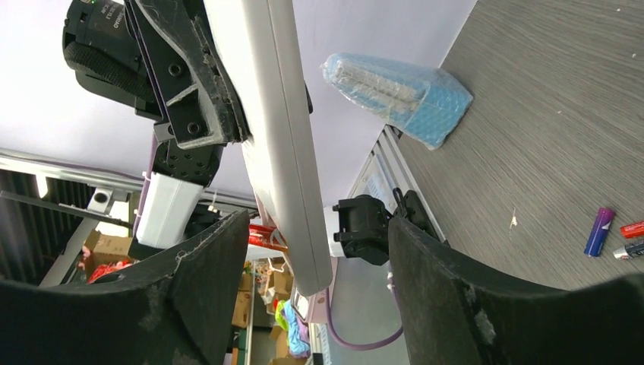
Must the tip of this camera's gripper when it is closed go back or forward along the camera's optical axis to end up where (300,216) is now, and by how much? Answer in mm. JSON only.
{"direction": "back", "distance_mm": 40}

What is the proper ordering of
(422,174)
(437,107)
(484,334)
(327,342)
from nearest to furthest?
(484,334)
(437,107)
(422,174)
(327,342)

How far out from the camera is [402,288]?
0.120 metres

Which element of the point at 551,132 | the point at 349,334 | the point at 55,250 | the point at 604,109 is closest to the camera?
the point at 604,109

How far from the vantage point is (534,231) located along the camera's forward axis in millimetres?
350

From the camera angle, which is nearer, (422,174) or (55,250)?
(422,174)

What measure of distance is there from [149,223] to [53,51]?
429mm

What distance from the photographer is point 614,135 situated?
29.5cm

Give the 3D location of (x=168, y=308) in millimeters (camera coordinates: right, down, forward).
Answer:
(-34, 27, 72)

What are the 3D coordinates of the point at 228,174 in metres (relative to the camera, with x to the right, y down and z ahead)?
(-0.223, -0.021, 0.771)

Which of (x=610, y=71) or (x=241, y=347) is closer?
(x=610, y=71)

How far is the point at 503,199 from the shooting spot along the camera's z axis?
397 millimetres

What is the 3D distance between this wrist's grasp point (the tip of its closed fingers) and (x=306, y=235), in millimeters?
36

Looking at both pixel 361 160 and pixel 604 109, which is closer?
pixel 604 109

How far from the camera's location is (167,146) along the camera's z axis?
0.945 ft

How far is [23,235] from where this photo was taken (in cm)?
310.8

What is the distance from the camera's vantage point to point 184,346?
8.1 centimetres

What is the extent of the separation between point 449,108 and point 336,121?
288mm

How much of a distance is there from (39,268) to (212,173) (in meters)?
4.360

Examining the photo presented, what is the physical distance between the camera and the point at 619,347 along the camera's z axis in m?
0.038

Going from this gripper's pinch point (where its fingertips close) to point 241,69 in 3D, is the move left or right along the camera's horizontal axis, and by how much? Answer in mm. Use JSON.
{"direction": "left", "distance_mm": 21}

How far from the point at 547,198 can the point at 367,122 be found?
0.443 metres

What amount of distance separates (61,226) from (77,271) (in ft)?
1.796

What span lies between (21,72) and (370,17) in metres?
0.642

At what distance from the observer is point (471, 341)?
6.6cm

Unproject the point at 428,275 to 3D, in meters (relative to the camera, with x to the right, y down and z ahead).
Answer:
(0.029, 0.026, 0.092)

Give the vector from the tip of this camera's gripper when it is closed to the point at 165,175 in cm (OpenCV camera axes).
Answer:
(-15.3, -2.5, 17.2)
